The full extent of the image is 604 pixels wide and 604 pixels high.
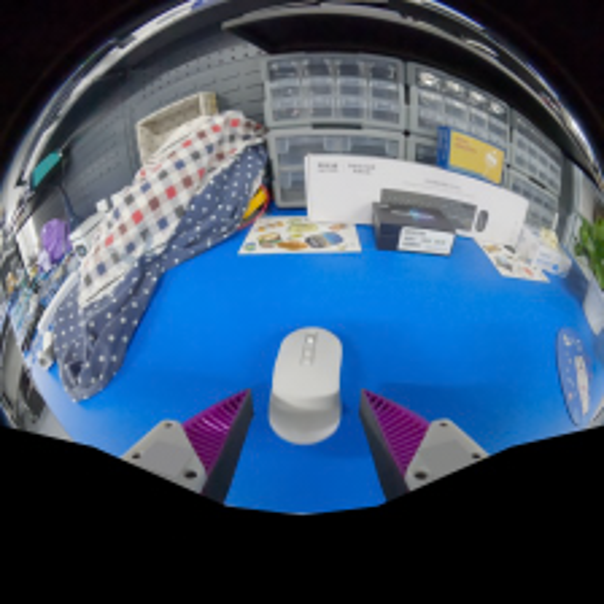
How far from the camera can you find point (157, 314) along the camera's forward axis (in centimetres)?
30.3

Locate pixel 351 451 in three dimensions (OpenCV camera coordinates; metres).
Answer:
(0.042, 0.128, 0.168)

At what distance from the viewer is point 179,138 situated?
359 millimetres

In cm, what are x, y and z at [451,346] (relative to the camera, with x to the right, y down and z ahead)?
(17.5, 5.3, 23.3)

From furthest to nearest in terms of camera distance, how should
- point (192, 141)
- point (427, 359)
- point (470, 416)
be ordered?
point (192, 141) > point (427, 359) > point (470, 416)

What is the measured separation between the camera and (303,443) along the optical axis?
0.581ft

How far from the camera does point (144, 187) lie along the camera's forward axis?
0.961 feet

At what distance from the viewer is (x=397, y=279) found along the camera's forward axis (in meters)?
0.32

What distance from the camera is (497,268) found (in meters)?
0.33

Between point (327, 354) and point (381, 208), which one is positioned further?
point (381, 208)

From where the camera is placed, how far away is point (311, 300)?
30.2 centimetres

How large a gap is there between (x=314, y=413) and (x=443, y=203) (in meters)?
0.44

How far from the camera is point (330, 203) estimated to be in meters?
0.42

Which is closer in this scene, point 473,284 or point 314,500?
point 314,500

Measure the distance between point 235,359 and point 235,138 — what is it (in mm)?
467

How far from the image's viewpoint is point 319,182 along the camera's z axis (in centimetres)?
39.6

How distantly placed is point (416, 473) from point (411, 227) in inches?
14.02

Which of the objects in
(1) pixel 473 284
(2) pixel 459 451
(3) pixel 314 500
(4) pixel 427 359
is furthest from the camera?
(1) pixel 473 284

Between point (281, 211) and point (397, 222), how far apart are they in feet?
0.89

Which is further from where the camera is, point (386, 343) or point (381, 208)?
point (381, 208)

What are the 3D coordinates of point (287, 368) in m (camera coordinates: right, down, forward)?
(-0.013, 0.058, 0.199)

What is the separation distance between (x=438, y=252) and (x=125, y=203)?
0.54 m

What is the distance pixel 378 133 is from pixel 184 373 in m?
0.52
